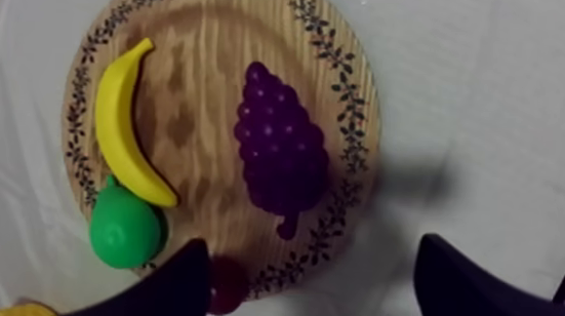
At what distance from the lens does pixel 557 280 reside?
29.1cm

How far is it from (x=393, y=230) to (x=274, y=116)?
0.461 ft

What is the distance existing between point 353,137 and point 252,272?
0.153 metres

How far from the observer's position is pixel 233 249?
0.360 metres

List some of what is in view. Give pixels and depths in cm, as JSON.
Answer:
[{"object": "green pear", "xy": [124, 232], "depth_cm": 33.0}, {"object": "yellow banana", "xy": [129, 124], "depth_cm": 35.7}]

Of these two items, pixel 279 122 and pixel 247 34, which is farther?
pixel 247 34

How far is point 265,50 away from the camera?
1.106ft

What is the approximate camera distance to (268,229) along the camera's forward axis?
13.82 inches

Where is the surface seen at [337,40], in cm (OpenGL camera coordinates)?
(4.5, 9.6, -31.3)

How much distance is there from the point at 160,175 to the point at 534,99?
351 mm

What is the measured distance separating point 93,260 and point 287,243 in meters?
0.235

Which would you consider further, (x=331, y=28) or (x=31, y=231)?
(x=31, y=231)

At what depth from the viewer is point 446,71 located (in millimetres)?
303

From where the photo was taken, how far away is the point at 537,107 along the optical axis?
285 millimetres

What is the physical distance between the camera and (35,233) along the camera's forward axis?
43.2 cm

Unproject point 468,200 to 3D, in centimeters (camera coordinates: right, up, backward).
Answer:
(15.6, -3.7, -30.9)

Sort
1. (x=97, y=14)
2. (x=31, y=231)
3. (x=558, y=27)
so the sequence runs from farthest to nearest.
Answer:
(x=31, y=231) → (x=97, y=14) → (x=558, y=27)

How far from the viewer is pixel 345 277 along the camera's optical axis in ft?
1.123
